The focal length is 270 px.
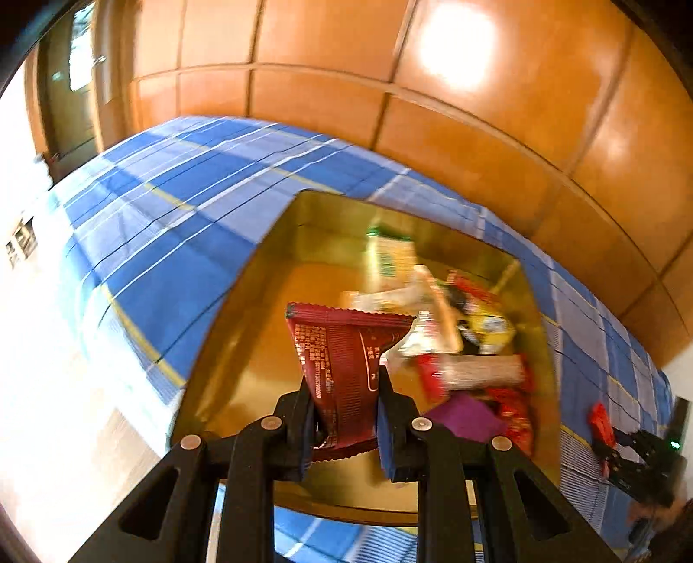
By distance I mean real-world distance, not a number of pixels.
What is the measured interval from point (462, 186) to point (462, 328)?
384 millimetres

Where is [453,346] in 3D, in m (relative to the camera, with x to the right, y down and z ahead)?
(0.088, 0.036, 0.202)

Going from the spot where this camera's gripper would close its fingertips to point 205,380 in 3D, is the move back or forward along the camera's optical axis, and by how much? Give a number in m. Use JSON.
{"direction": "forward", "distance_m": 0.029}

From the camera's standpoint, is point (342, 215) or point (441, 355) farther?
point (342, 215)

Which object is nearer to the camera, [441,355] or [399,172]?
[441,355]

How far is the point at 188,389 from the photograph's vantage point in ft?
0.435

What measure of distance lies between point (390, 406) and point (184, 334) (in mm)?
189

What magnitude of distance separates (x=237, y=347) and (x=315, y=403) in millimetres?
136

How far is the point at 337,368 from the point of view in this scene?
0.093m

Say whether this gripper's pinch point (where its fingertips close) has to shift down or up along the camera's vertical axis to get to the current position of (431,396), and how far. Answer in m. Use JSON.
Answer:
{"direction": "down", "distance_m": 0.045}

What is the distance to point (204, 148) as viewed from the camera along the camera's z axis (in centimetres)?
41.5

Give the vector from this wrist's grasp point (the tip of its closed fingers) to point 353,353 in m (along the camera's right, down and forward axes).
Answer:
(0.003, -0.016, -0.034)

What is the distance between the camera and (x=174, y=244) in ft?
0.833

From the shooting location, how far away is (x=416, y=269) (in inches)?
8.74

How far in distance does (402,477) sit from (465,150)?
549mm

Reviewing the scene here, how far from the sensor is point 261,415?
178 millimetres

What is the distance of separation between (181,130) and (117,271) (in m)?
0.513

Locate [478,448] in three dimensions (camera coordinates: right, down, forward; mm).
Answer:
(41, 45, 65)

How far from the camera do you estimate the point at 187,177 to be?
1.123 feet

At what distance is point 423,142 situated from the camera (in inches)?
17.89

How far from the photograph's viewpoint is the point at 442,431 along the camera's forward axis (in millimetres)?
69

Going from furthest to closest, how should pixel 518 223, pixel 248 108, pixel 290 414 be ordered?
pixel 248 108 > pixel 518 223 > pixel 290 414

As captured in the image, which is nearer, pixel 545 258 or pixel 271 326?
pixel 271 326

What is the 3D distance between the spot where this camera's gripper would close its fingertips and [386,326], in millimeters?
39

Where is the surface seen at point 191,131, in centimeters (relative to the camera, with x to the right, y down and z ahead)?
(-37.9, -42.3, 47.7)

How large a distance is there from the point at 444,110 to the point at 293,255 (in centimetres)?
41.6

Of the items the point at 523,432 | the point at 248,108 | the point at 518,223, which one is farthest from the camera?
the point at 248,108
